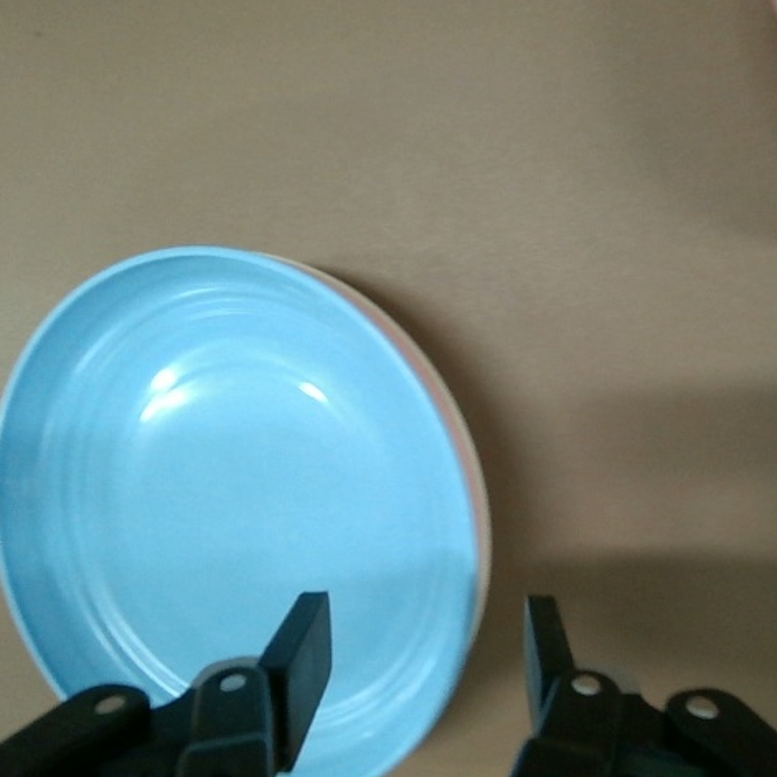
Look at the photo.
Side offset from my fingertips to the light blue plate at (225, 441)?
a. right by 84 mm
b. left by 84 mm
b.
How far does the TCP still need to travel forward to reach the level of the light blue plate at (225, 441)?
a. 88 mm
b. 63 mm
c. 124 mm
a.
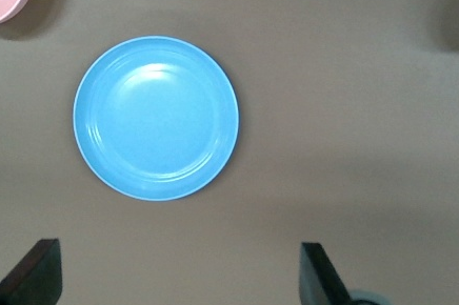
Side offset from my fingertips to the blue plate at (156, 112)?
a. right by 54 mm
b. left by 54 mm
b.
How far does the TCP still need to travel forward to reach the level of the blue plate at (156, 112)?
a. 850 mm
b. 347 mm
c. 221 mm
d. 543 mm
b.
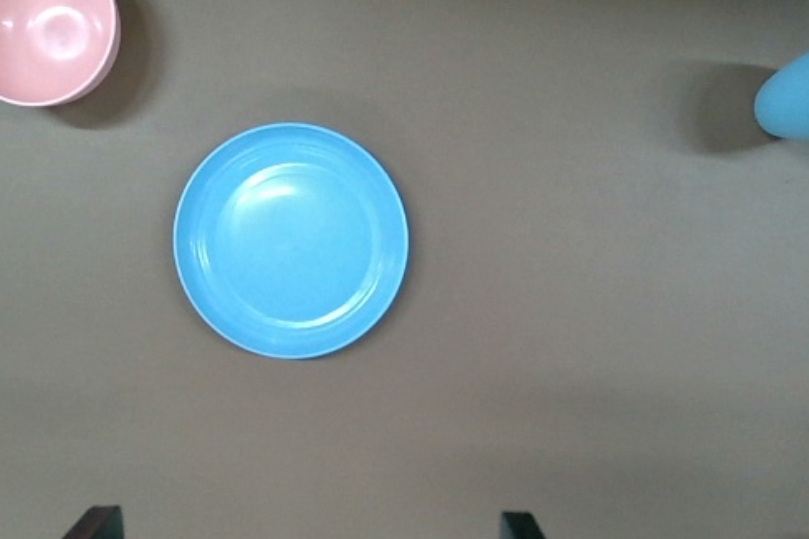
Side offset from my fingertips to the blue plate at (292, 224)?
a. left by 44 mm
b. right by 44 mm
a.
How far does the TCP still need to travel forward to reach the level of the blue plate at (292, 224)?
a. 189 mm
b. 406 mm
b.
